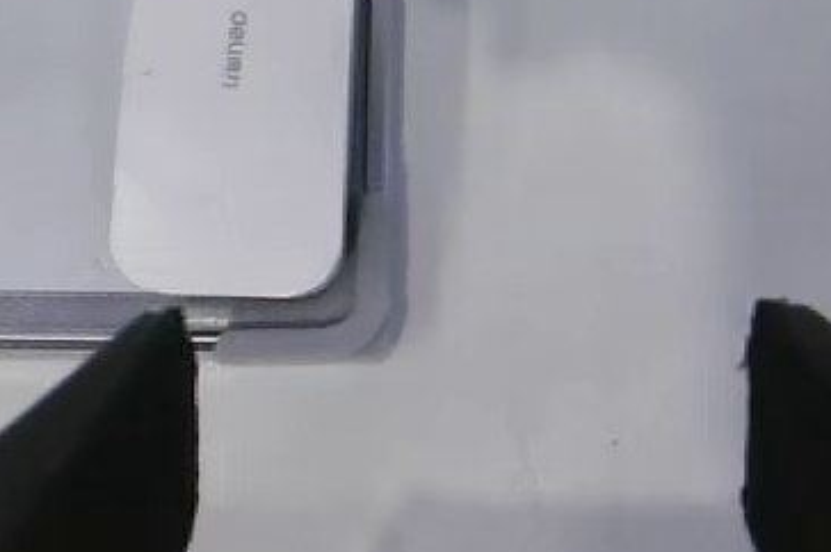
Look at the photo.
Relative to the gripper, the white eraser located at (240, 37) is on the left.
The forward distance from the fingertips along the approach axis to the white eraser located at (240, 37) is 7.5 inches.
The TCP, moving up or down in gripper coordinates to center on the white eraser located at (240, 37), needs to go 1.1 inches down.
